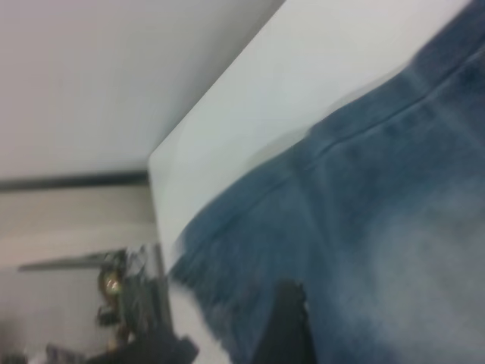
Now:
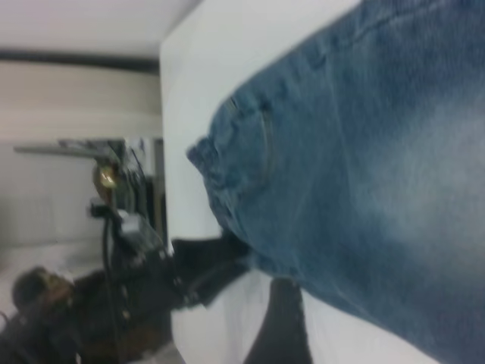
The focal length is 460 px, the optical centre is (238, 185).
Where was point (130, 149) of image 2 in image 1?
[132, 255]
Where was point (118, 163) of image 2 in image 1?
[122, 268]
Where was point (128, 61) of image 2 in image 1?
[121, 176]
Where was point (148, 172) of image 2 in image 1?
[151, 272]
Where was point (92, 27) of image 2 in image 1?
[84, 155]
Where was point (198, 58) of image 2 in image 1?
[182, 171]
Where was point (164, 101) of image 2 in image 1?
[157, 210]
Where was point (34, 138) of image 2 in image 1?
[35, 261]
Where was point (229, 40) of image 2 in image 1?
[206, 156]
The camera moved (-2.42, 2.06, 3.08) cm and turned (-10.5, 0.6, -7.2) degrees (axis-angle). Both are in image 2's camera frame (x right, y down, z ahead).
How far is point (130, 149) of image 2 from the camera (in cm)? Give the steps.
Match in image 1: (132, 255)
Lens distortion: small
Corrected for the turn = (132, 255) rotated by (10.5, -0.6, 7.2) degrees = (125, 156)
Shift in y = 156 − 149 = 7 px, too small to triangulate
Depth ≈ 207.6 cm
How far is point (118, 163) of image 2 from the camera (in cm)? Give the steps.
Match in image 1: (122, 268)
Lens distortion: small
Corrected for the turn = (122, 268) rotated by (10.5, -0.6, 7.2) degrees = (114, 168)
Shift in y = 168 − 163 = 5 px, too small to triangulate
Depth ≈ 250.7 cm
